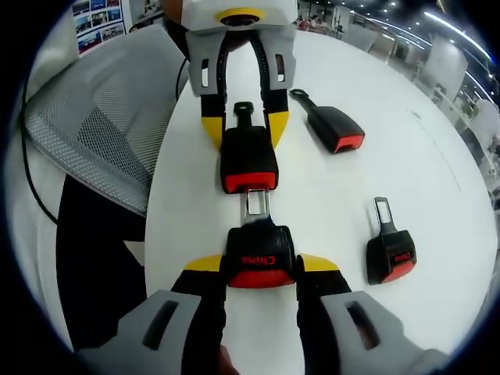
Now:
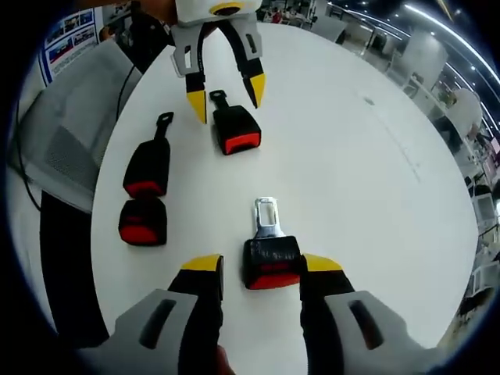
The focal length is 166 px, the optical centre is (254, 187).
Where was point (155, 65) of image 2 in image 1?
hidden
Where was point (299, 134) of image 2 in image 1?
[380, 143]
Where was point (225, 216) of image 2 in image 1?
[345, 215]
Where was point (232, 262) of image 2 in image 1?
[356, 262]
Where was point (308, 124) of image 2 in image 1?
[382, 134]
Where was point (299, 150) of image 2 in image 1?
[384, 157]
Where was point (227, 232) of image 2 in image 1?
[350, 232]
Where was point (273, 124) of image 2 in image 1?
hidden
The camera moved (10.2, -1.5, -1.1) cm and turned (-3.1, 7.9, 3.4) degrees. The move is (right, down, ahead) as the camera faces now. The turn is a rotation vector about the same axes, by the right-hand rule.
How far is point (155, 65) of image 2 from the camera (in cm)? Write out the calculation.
Same point in image 1: hidden, so can't triangulate
Estimated depth ≈ 35.8 cm
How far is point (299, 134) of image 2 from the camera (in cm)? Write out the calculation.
Same point in image 1: (380, 143)
Lens distortion: too large to triangulate
Estimated depth ≈ 24.1 cm
